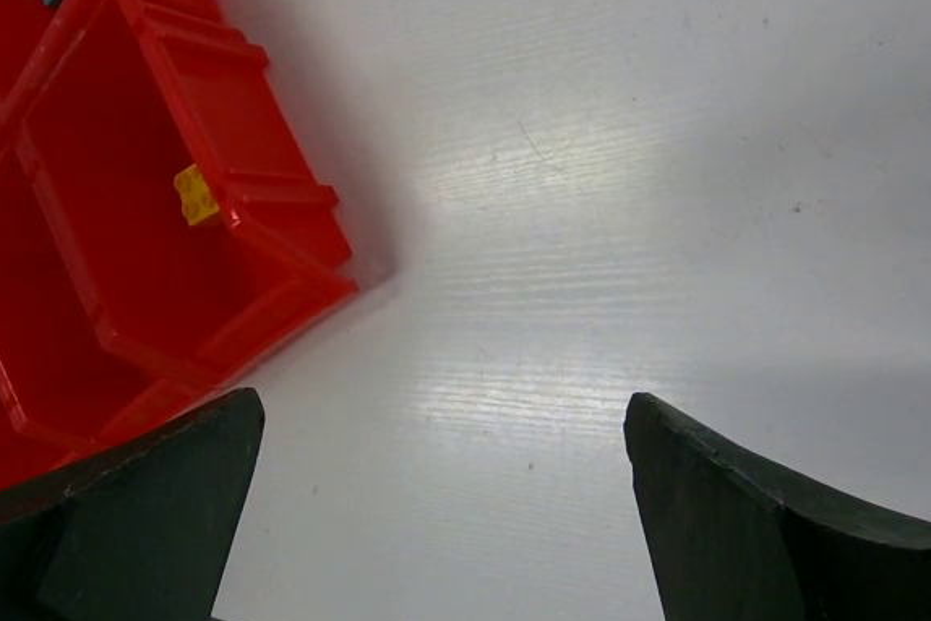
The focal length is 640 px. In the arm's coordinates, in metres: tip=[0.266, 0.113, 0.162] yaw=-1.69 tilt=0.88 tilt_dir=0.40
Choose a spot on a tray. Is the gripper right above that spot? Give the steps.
Tray: at (112, 250)
Where the gripper would land: (629, 326)
Offset right in the picture ≈ -0.263 m
Offset up in the picture ≈ 0.032 m
Picture right, in the arm's axes = (cos(yaw), sin(yaw)) = (cos(-1.69), sin(-1.69)) = (-0.119, -0.993)
Picture up, in the arm's axes = (-sin(yaw), cos(yaw)) = (0.993, -0.119)
Move = offset right × picture right + offset up × picture up = -0.263 × (-0.119, -0.993) + 0.032 × (0.993, -0.119) = (0.063, 0.257) m
Goal = tip + move = (0.266, 0.113) + (0.063, 0.257) = (0.329, 0.370) m
Length of the move = √(0.063² + 0.257²) = 0.265 m
Lined up (within 0.02 m)? 0.265 ≥ 0.02, so no
